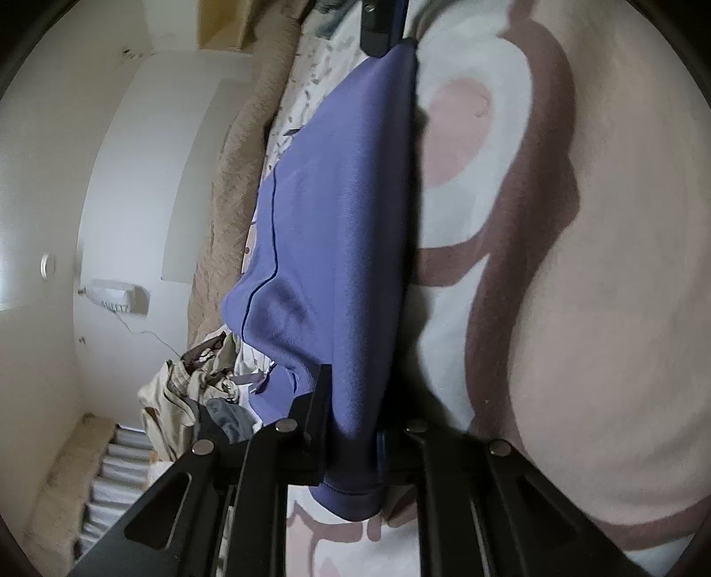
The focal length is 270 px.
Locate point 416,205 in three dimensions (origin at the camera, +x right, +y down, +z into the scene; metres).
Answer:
(0.022, -0.035, 0.091)

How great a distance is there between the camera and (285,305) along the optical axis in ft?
0.487

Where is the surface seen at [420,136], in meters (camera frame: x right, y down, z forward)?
(0.026, -0.065, 0.089)

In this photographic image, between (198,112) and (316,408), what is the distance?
5.206ft

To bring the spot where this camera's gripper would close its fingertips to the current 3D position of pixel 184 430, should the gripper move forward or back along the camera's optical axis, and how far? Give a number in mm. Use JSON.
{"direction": "forward", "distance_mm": 321}

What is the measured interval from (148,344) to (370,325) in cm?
145.1

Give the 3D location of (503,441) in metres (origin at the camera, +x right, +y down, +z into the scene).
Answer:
(0.043, 0.040, 0.063)

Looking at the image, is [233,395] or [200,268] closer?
[233,395]

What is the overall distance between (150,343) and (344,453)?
143.8 centimetres

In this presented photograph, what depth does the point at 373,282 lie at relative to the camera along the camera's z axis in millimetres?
81

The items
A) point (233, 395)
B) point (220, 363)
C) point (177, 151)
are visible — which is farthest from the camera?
point (177, 151)

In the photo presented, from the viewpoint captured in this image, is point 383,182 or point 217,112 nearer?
point 383,182

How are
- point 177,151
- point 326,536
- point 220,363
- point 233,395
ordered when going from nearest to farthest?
point 326,536
point 233,395
point 220,363
point 177,151

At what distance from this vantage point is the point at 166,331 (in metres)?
1.121

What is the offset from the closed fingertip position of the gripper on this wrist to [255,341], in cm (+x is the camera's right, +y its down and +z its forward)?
(-5.7, -1.3, 2.2)

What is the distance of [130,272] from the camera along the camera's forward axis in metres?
1.000

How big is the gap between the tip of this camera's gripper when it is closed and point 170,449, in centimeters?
65.3

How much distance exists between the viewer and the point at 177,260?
110.1 centimetres

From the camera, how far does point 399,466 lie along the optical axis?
0.213 ft

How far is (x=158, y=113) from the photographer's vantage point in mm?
888

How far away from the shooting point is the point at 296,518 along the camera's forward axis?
0.169m

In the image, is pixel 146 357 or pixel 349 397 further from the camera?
pixel 146 357

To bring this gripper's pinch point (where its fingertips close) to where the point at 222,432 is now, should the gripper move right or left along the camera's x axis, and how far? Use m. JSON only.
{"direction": "left", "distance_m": 0.220}

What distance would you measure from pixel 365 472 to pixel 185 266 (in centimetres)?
133.7

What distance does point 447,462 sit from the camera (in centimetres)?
5.8

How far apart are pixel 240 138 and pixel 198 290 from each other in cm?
65.5

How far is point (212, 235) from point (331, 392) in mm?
1083
